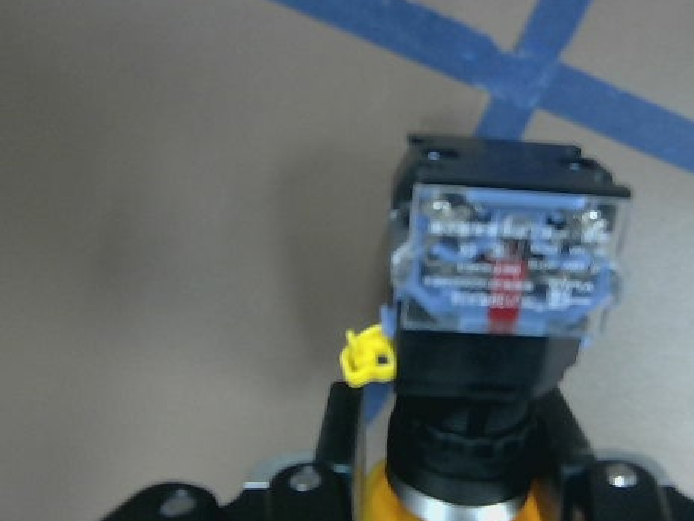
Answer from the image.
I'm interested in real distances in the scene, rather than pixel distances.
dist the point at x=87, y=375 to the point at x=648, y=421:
13.9 cm.
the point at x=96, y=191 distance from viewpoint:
14.0 cm.
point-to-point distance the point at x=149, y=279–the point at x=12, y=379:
3.9 cm.
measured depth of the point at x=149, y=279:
14.9 cm.
